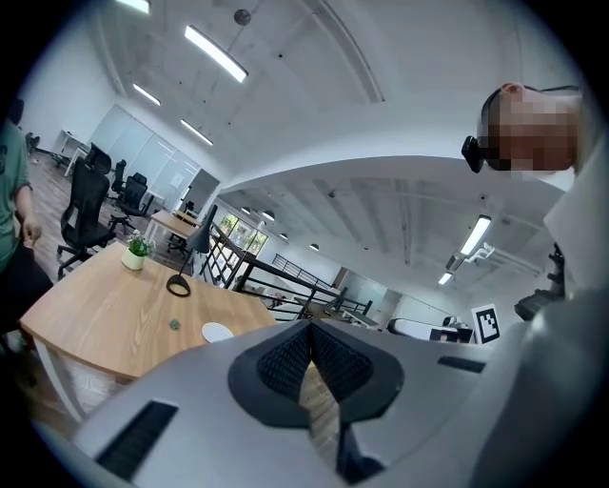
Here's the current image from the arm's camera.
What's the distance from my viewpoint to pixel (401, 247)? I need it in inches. Its depth is about 168.8 inches.
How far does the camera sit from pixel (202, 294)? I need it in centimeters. Close to 76.3 centimeters.
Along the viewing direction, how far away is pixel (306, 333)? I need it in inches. 3.8 inches from the camera.
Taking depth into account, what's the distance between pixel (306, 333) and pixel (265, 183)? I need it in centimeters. I get 270.6 centimeters.
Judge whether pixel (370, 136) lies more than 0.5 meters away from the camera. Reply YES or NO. YES
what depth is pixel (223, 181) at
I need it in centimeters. Maybe 468.2 centimeters.
